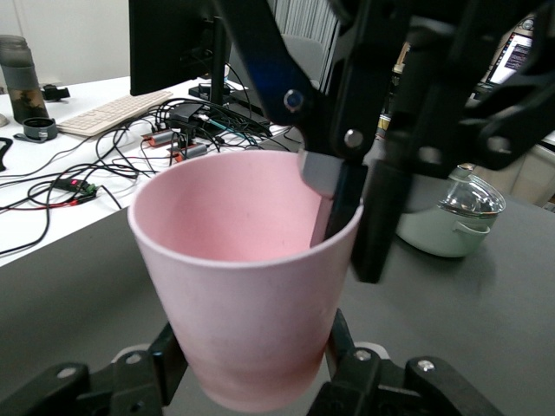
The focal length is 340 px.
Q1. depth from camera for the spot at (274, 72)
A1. About 9 centimetres from the camera.

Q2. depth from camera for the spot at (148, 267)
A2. About 9 centimetres from the camera.

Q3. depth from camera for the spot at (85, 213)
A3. About 69 centimetres from the camera.

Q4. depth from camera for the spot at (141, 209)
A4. About 11 centimetres from the camera.

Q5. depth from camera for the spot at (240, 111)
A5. About 119 centimetres from the camera.

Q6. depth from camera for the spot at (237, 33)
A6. About 9 centimetres from the camera.

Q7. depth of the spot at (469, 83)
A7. Estimated at 9 centimetres.

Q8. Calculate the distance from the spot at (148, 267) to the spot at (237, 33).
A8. My estimate is 7 centimetres.

